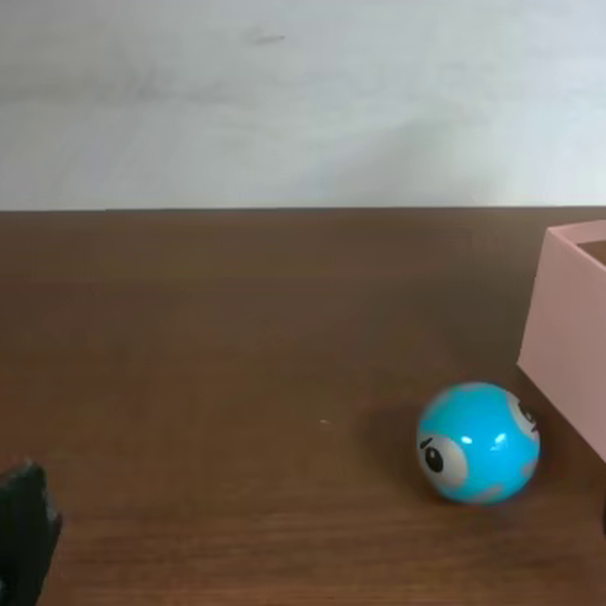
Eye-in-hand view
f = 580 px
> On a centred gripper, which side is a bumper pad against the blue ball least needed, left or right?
left
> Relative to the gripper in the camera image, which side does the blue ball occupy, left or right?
right
